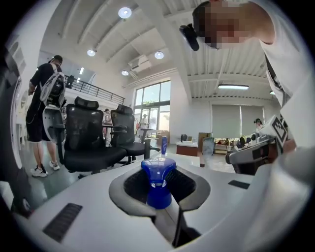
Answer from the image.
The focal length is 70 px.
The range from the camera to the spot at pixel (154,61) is 4.46m.
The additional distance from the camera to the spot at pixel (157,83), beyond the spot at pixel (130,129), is 3.99m.
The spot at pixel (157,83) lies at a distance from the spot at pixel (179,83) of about 1.87m.
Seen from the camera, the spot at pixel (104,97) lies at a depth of 4.76m.
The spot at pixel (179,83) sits 4.31m from the camera.
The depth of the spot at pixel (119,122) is 1.21m.
